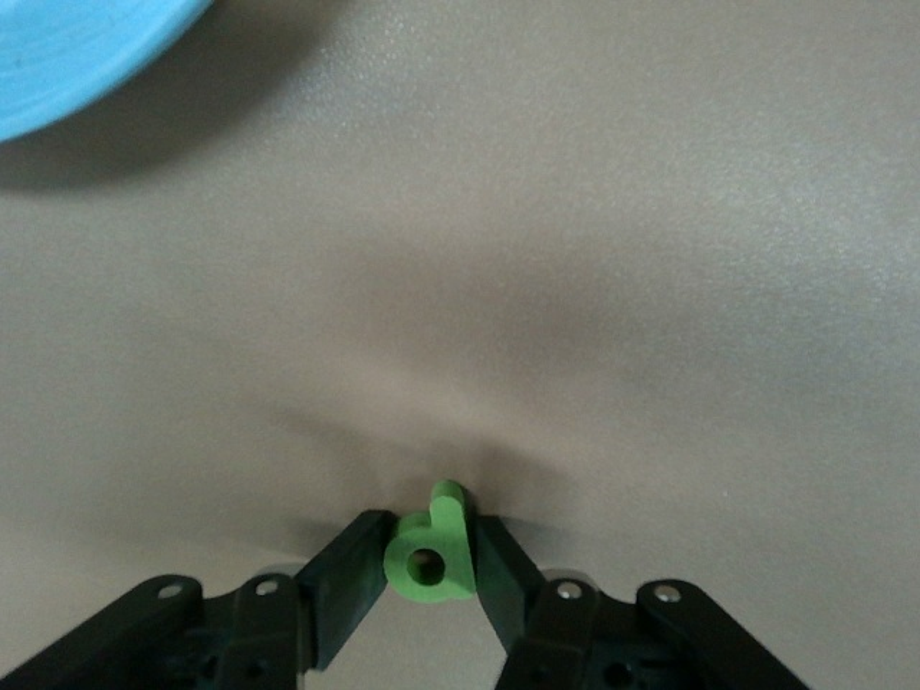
Input: Which side would I find the blue plate seen at [68, 51] on relative to my fingers, left or right?
a: right
b: left
Output: b: left
Input: Would the jaws have to travel up or down in the wrist-cam image to be aimed directly at the blue plate seen at [68, 51]?
a: up
b: down
Output: a: up
